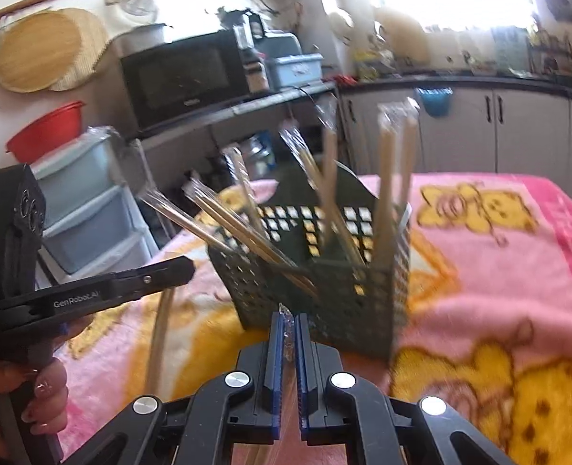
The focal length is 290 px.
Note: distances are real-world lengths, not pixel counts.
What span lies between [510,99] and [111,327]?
1604 mm

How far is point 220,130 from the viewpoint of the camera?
4.568ft

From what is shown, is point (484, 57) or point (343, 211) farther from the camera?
point (484, 57)

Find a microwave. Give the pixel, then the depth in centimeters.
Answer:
(181, 75), 77.2 centimeters

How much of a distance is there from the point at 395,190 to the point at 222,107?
0.87 meters

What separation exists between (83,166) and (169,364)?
642 mm

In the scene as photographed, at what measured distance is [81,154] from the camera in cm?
62.7

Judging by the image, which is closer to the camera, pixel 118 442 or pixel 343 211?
pixel 118 442

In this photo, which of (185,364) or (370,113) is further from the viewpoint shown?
(370,113)

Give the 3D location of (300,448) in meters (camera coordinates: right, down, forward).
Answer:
(0.011, 0.165, 0.181)

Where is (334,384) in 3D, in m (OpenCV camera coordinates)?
(0.014, 0.042, 0.074)

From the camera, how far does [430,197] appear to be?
474mm

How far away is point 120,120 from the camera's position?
31.80 inches

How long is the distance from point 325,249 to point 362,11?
2101mm

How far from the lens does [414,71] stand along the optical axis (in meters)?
1.58

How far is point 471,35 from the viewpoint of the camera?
124.6cm

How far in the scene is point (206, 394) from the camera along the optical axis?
0.07m

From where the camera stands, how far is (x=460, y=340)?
0.22m
